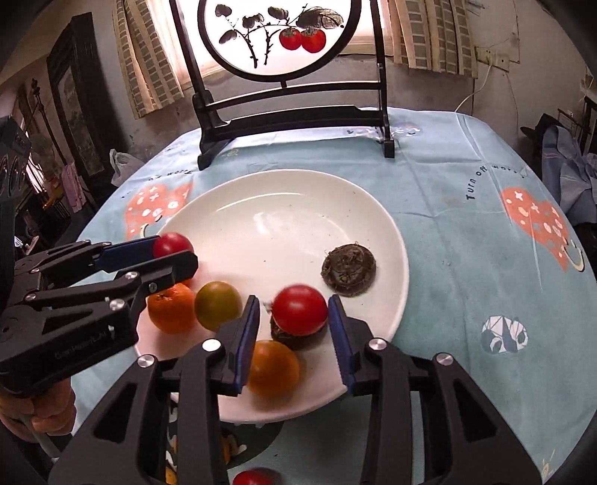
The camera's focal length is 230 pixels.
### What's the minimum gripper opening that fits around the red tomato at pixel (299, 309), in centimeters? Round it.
About 3 centimeters across.

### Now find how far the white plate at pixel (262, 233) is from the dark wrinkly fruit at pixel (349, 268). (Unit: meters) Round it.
Approximately 0.11 meters.

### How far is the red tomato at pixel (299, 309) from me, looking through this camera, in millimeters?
Its depth is about 106 millimeters.

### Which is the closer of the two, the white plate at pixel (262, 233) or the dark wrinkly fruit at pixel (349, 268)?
The dark wrinkly fruit is nearer the lens.

